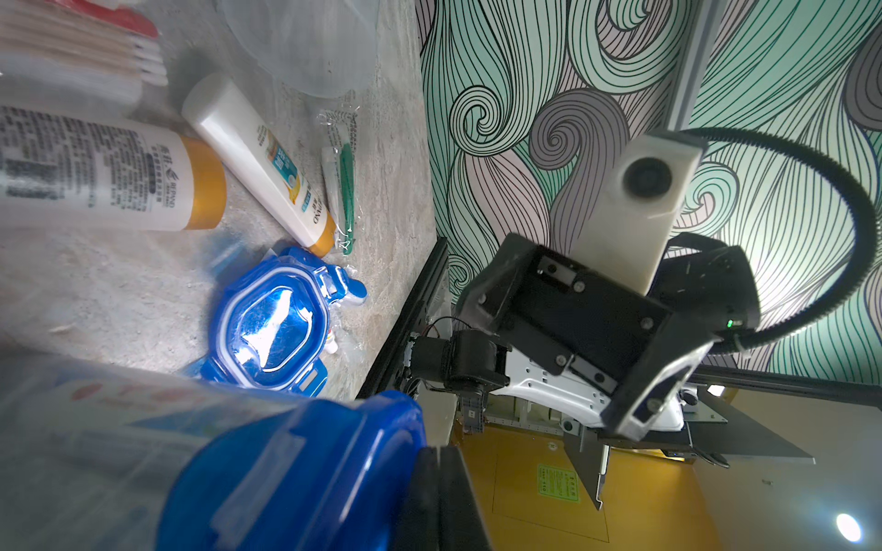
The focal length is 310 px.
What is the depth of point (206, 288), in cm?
16.9
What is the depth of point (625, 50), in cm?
49.1
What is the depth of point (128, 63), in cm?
12.9
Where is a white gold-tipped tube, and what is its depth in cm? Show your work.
Position in the image: (257, 158)
Edges: (243, 184), (284, 149)
Apparent size = sqrt((284 - 243)^2 + (184 - 149)^2) = 54 px
Actual size: about 3.1 cm
Depth = focal length * actual size / apparent size = 310 * 3.1 / 54 = 17.8 cm
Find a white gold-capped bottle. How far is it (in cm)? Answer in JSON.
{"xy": [120, 172], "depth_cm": 11.2}
